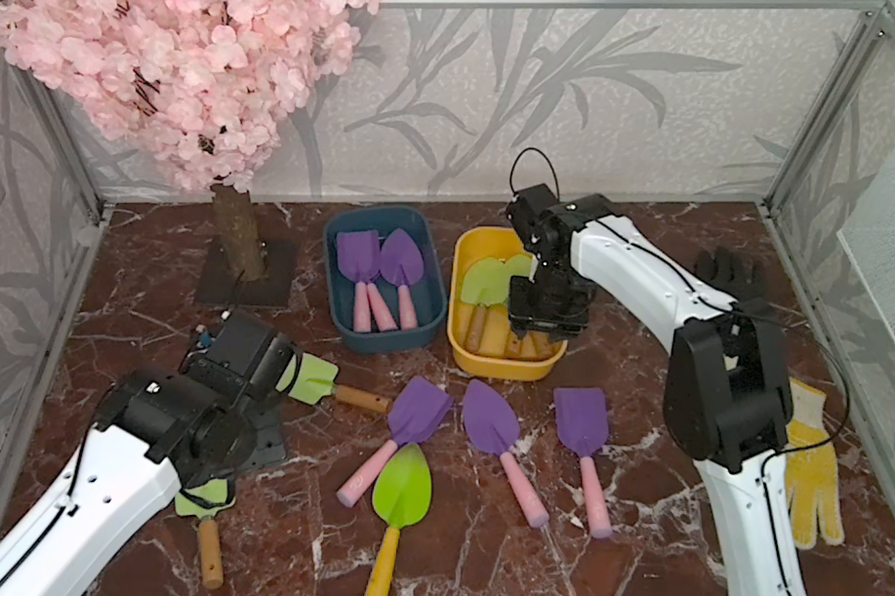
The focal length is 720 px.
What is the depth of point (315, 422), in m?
0.97
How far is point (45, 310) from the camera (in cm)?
113.7
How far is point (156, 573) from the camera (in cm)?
84.8
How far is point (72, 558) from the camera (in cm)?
44.2
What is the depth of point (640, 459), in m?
0.94
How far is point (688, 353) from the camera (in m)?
0.59
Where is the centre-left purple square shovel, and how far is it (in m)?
(365, 274), 1.116 m
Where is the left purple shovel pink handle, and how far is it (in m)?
(357, 253), 1.134 m
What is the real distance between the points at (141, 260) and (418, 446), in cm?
55.1
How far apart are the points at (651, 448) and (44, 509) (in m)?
0.74
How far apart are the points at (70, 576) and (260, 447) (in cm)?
24.6
